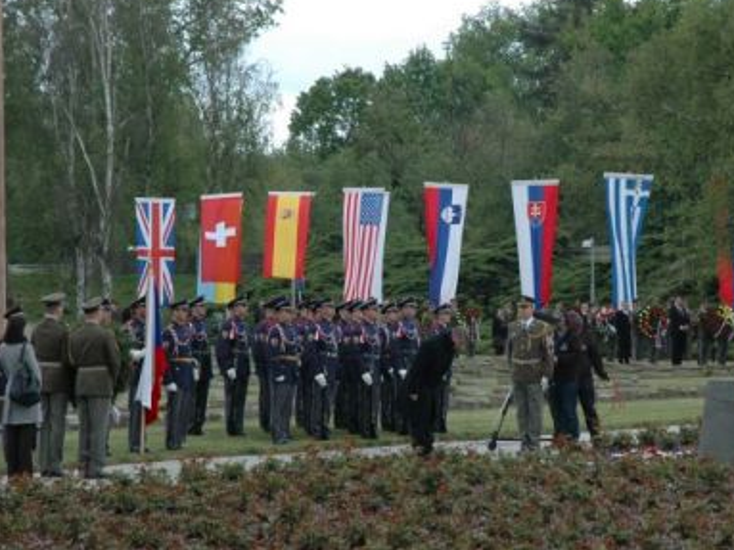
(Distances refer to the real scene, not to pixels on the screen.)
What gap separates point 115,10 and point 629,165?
19.9 metres

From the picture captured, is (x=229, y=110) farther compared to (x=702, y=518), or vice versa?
(x=229, y=110)

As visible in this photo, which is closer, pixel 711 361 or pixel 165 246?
pixel 165 246

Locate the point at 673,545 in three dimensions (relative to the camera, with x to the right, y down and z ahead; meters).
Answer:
(2.33, 2.05, 15.02)

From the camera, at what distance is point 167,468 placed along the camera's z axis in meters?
20.9

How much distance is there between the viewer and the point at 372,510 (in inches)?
660

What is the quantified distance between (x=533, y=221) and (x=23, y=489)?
1498cm

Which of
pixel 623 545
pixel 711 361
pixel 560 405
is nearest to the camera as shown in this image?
pixel 623 545

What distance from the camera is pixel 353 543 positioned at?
14.9 m

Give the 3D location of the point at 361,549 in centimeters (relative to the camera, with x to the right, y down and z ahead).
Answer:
(-4, 197, 1429)

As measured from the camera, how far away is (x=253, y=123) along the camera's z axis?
68.0m

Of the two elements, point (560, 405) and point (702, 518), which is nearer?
point (702, 518)

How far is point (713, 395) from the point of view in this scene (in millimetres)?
20996

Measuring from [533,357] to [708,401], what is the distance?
3.21 m

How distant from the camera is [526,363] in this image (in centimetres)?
2380

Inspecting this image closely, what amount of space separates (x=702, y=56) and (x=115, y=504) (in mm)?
54112

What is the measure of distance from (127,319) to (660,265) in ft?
134

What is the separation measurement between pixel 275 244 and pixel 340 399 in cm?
548

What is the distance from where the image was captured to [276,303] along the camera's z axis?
26.8 metres

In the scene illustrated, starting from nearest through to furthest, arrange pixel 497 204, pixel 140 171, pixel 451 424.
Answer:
pixel 451 424 < pixel 140 171 < pixel 497 204

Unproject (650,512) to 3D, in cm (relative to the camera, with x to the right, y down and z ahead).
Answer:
(237, 199, 1658)

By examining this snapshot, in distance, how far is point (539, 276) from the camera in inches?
1205

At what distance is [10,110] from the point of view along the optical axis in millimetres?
62870
